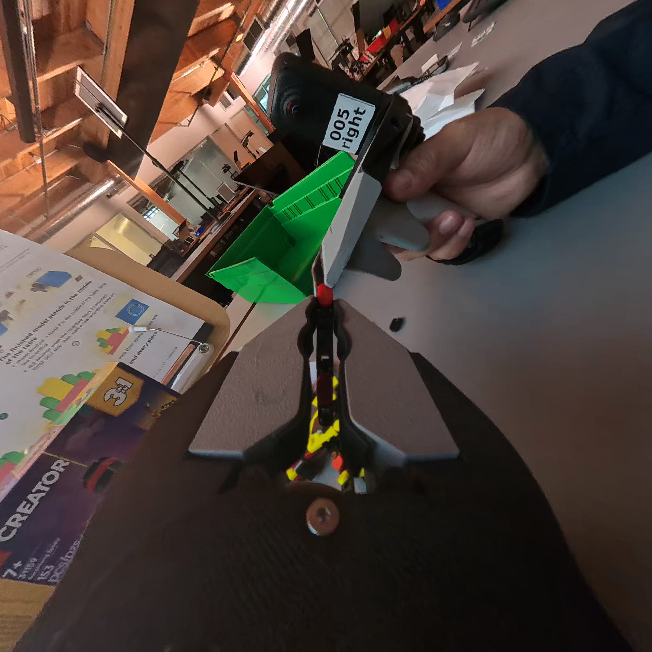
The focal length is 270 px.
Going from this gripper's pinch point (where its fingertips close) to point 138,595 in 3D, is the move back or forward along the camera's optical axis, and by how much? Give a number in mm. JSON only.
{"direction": "back", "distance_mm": 111}

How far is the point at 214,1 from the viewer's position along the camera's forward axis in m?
4.532

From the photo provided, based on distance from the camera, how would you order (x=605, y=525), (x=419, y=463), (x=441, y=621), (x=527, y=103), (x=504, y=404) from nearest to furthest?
1. (x=441, y=621)
2. (x=419, y=463)
3. (x=605, y=525)
4. (x=504, y=404)
5. (x=527, y=103)

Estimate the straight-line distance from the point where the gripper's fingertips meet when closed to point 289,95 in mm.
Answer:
158

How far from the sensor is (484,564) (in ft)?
0.145

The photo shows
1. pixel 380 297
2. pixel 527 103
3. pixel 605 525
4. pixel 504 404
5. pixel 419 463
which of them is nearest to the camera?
pixel 419 463

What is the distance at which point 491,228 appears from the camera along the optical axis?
20.2 cm

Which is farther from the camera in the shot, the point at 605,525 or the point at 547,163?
the point at 547,163

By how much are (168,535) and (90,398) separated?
0.233 metres

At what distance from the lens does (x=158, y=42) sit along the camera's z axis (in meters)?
3.628

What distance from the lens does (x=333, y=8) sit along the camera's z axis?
4.979 meters

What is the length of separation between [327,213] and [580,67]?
0.367 meters

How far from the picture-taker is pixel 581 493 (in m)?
0.111

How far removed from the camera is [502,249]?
0.219 meters

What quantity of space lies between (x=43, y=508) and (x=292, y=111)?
33.5 cm

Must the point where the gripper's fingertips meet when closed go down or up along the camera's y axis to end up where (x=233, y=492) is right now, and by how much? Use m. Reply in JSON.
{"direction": "down", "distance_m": 0.051}

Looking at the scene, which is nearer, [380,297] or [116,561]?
[116,561]

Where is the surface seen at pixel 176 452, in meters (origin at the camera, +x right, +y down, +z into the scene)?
(-0.035, 0.030, 0.064)

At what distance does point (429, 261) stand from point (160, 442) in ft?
0.877

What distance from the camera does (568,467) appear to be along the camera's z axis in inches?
4.67

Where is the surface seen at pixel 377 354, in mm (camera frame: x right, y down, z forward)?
(18, 10, 94)

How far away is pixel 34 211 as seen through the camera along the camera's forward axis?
16.381 ft

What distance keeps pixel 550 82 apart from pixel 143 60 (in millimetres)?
5810

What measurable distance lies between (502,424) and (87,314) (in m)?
0.429

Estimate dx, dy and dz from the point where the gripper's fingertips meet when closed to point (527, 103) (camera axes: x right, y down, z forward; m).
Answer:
(0.134, -0.132, 0.028)

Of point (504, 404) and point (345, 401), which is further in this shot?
point (504, 404)

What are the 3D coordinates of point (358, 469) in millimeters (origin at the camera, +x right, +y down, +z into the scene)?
(20, 89, 169)
